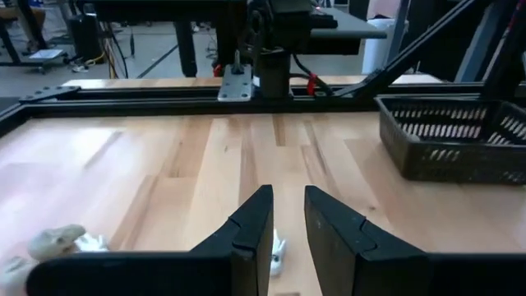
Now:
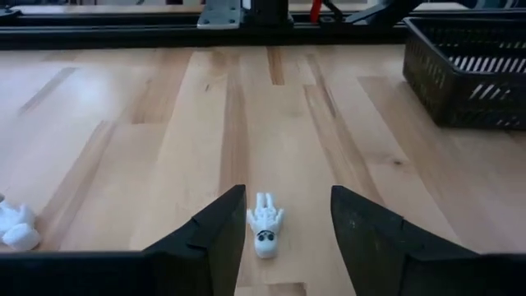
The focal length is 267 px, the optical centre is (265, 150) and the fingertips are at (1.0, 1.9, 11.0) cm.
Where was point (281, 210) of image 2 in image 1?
[283, 241]
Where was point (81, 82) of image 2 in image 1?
[127, 143]
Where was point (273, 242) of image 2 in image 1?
[277, 264]
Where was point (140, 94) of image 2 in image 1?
[174, 154]
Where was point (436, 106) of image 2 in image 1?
[401, 164]
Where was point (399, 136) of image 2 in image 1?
[374, 187]
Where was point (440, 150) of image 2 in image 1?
[405, 199]
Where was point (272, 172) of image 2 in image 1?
[277, 214]
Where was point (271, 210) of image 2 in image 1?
[276, 240]
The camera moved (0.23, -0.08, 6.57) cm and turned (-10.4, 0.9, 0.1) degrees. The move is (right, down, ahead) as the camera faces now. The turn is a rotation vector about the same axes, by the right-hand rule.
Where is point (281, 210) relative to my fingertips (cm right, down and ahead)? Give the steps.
Same point in image 1: (283, 241)
Lens distortion: small, but the shift is too small to rely on once the turn is undone
Depth ≈ 14.3 cm
Right of the camera = (x - centre x) × depth / focal length = (281 - 265) × 14.3 / 267 = 0.9 cm
Down from the camera = (y - centre y) × depth / focal length = (210 - 150) × 14.3 / 267 = 3.2 cm
Offset = (right, down, depth) - fingertips = (0.9, 3.2, 14.3) - (1.0, 1.9, 11.0) = (-0.1, 1.3, 3.3) cm
Between the fingers? no
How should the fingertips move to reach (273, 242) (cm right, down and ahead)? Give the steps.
Same point in image 1: (277, 264)
Lens distortion: small
Without the rotation = (277, 264) rotated by (10.4, -0.9, -0.1) degrees = (272, 210)
Shift in y = 210 - 242 = -32 px
Pixels from centre = 210 - 150 = 60 px
Depth = (focal length × move down - pixels from centre × move ahead) / shift = (267 × (-0.08) - 60 × 6.57) / (-32) = (-21.36 - 394.2) / (-32) = -415.56 / (-32) = 13.0 cm
Right of the camera = (x - centre x) × depth / focal length = (273 - 265) × 13.0 / 267 = 0.4 cm
Down from the camera = (y - centre y) × depth / focal length = (242 - 150) × 13.0 / 267 = 4.5 cm
Offset = (right, down, depth) - fingertips = (0.4, 4.5, 13.0) - (1.0, 1.9, 11.0) = (-0.6, 2.6, 2.0) cm
Between the fingers? no
